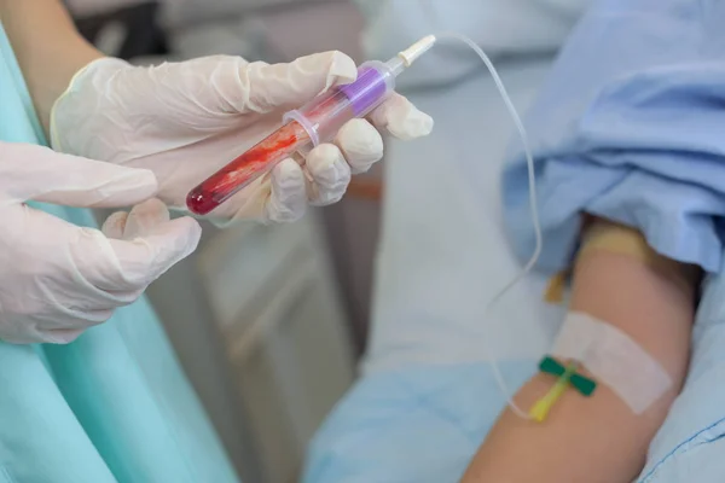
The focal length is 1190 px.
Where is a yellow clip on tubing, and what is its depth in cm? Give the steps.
Pixel: (552, 395)
Opposite edges: (533, 419), (576, 364)
Span in the image = √((576 - 533)² + (419 - 364)²) = 70 px
Physical span ≈ 3.3 cm
Depth = focal length · physical span / span in the image = 1190 · 3.3 / 70 = 56.1 cm
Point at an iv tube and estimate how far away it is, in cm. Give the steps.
Pixel: (531, 205)
Opposite edges: (469, 39), (520, 415)
Span in the image = √((520 - 469)² + (415 - 39)²) = 379 px
Physical span ≈ 19.9 cm
Depth = focal length · physical span / span in the image = 1190 · 19.9 / 379 = 62.5 cm
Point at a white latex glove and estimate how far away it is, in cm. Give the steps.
Pixel: (221, 128)
Opposite edges: (54, 114), (428, 132)
Span in the image = √((428 - 54)² + (132 - 114)²) = 374 px
Physical span ≈ 16.7 cm
Depth = focal length · physical span / span in the image = 1190 · 16.7 / 374 = 53.1 cm
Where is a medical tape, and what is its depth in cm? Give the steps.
Pixel: (613, 360)
Opposite edges: (563, 324), (661, 395)
Span in the image = √((661 - 563)² + (395 - 324)²) = 121 px
Physical span ≈ 5.8 cm
Depth = focal length · physical span / span in the image = 1190 · 5.8 / 121 = 57.0 cm
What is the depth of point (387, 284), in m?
0.707
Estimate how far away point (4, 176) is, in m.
0.466
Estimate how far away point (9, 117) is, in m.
0.506
